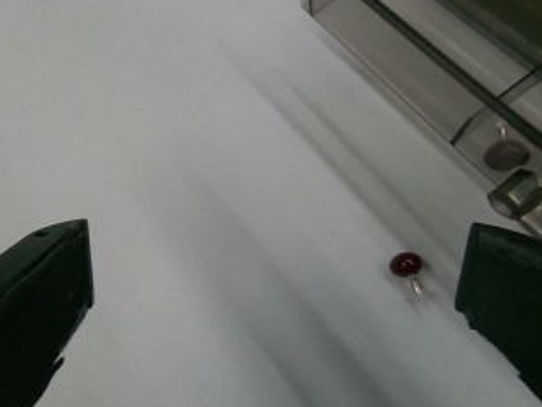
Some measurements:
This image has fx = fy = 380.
Q: Distance of the surface at (528,369) from camera < 10 centimeters? Return a boolean.
A: true
Q: In this image, which is closer: the surface at (53,269) or the surface at (200,44)?
A: the surface at (53,269)
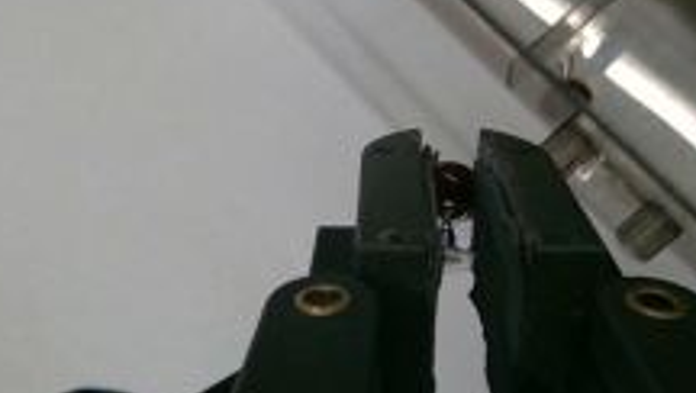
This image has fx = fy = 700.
Q: Distance of the surface at (304,204) from camera < 43 centimeters? Return a boolean.
A: true
Q: In this image, which is closer: the surface at (510,252) or the surface at (478,107)?
A: the surface at (510,252)
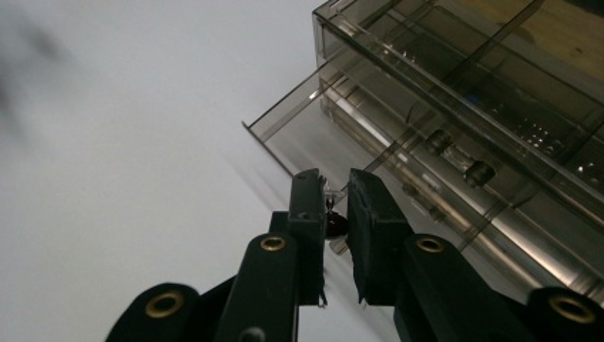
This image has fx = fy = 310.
Q: Distance of the low drawer located at (297,131) from camera < 64 centimeters? Return a boolean.
A: true
Q: In this image, which is closer: the surface at (207,232) or the surface at (401,61)?
A: the surface at (401,61)
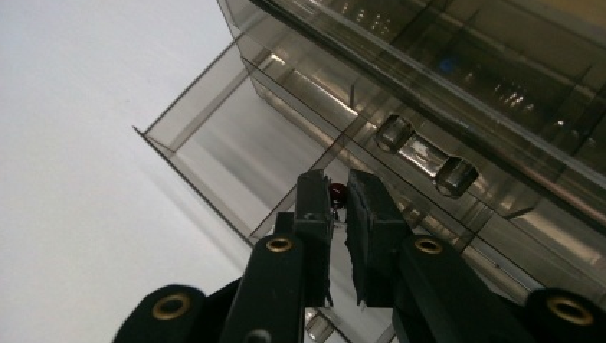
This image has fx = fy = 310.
Q: Distance of the surface at (481,265) from camera < 7.1 centimeters? Return a boolean.
A: false
